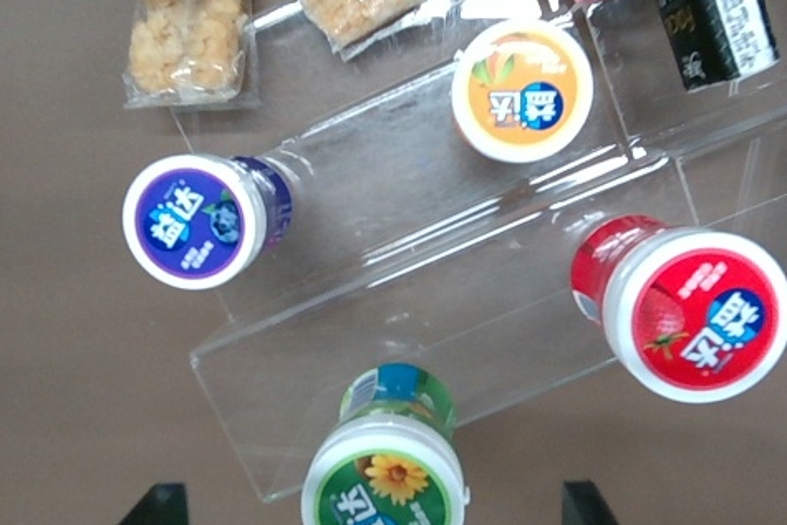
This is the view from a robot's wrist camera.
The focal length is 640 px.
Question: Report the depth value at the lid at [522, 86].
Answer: 25 centimetres.

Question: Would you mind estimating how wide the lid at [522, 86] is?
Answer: 5 centimetres wide.

